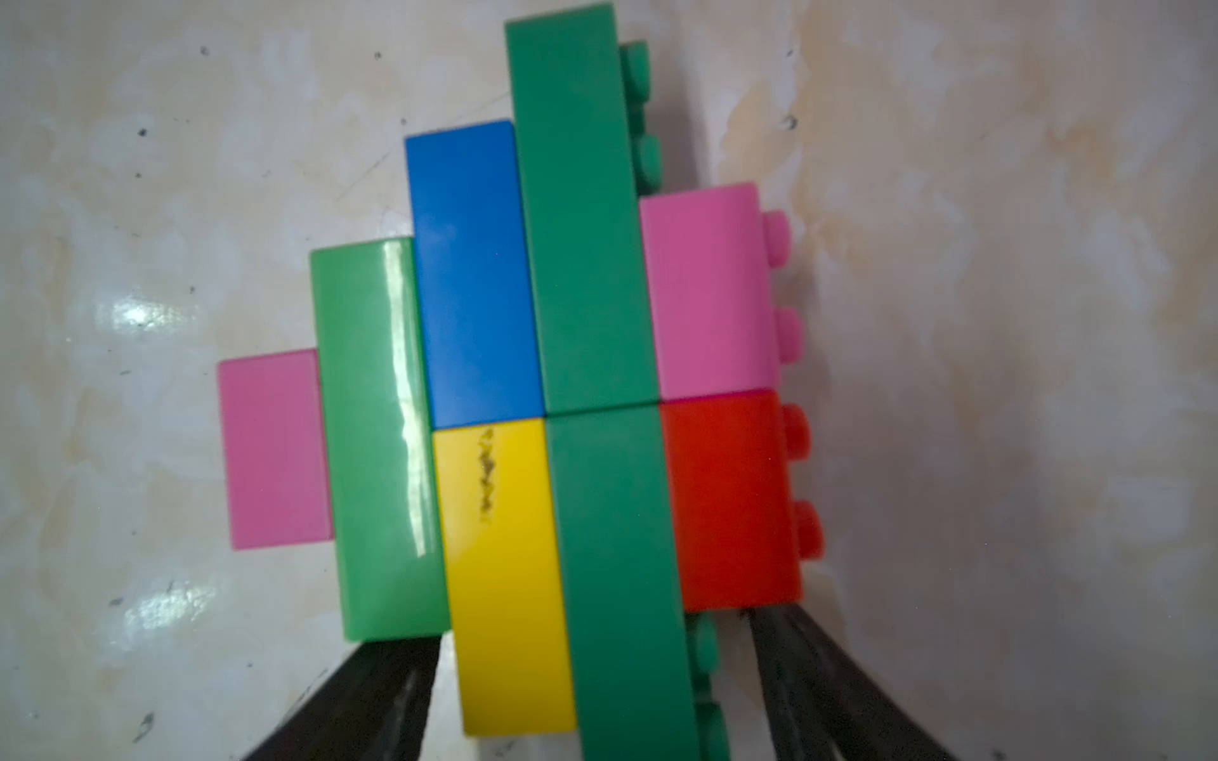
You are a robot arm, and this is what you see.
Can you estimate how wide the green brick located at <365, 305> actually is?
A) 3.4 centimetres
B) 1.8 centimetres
B) 1.8 centimetres
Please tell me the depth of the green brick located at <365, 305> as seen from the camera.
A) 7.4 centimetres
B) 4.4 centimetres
A) 7.4 centimetres
